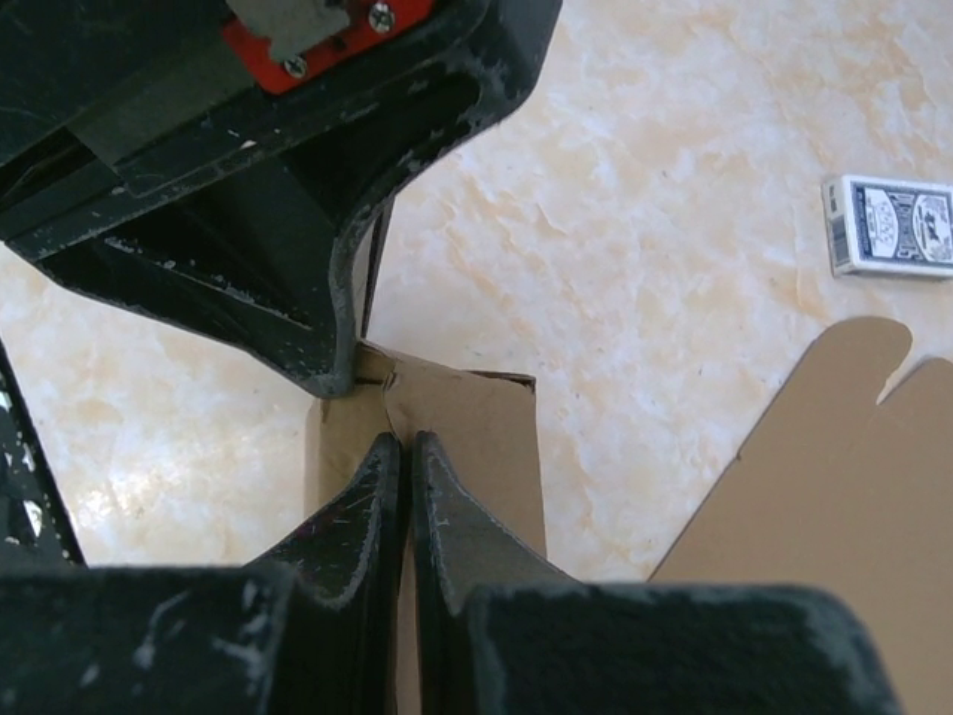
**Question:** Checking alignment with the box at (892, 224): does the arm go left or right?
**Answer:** right

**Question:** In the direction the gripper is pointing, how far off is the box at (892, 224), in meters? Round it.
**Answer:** 0.26 m

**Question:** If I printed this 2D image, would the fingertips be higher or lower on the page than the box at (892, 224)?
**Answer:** lower

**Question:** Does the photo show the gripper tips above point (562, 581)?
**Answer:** yes

